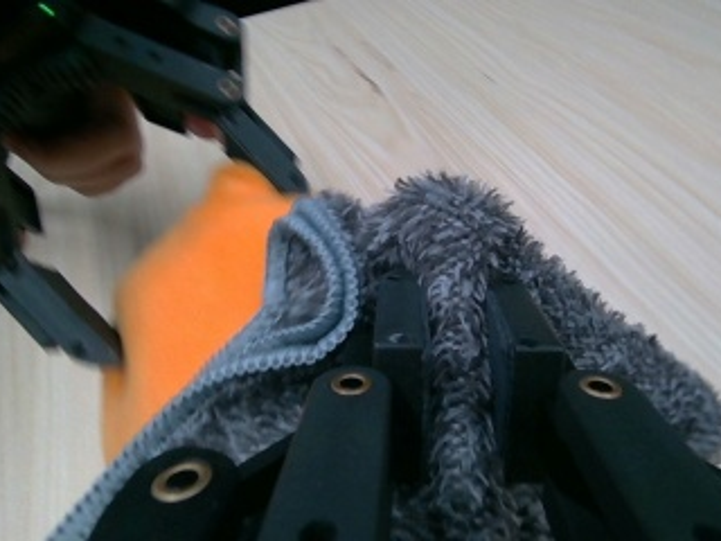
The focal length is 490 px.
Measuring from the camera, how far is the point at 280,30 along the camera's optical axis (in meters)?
0.464

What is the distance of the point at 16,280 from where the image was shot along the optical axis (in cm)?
13.7

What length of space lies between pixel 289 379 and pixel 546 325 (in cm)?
4.6

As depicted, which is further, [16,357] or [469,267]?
[16,357]

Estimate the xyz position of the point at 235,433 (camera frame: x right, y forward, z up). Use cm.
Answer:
(-2.2, 8.8, -2.9)

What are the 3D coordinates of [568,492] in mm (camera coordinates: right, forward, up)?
(28, 63, -29)

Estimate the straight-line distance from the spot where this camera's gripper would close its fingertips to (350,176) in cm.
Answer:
20.8

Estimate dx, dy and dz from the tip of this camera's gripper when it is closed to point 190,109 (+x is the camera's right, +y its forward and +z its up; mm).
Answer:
(-72, 51, 59)

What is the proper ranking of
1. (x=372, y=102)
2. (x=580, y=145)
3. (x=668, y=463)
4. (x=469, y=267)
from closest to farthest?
(x=668, y=463) → (x=469, y=267) → (x=580, y=145) → (x=372, y=102)

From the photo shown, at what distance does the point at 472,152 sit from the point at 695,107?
0.162m

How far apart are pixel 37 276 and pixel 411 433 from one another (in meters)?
0.117

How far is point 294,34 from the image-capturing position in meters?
0.457

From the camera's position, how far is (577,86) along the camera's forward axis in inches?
13.71

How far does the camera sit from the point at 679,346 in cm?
20.4

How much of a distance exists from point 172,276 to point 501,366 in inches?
3.63

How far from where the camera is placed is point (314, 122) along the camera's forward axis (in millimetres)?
354

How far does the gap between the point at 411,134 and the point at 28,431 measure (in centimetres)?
26.4

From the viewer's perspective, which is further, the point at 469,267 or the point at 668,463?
the point at 469,267

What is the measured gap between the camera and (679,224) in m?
0.250

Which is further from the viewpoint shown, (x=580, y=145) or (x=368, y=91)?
(x=368, y=91)

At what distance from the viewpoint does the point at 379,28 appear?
446mm

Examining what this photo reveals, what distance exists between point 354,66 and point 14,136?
0.937ft

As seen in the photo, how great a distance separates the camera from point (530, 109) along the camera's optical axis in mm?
336

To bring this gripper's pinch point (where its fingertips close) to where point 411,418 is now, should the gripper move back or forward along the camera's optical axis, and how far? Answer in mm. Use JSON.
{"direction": "back", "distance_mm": 38}

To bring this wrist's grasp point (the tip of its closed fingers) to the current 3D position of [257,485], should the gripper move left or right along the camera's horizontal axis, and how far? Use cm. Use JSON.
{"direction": "left", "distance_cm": 3.1}

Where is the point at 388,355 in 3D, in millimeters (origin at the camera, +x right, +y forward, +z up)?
(4, 72, -12)

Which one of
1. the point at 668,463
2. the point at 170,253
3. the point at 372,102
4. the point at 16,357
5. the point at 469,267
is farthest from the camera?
the point at 372,102
